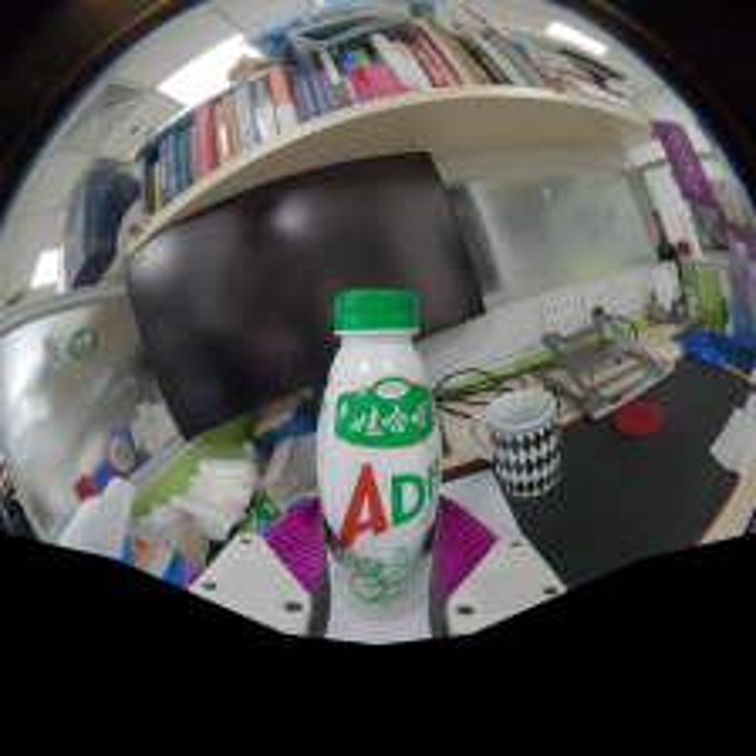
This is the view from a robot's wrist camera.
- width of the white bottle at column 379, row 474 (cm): 4.5
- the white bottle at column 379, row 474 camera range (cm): 9.8
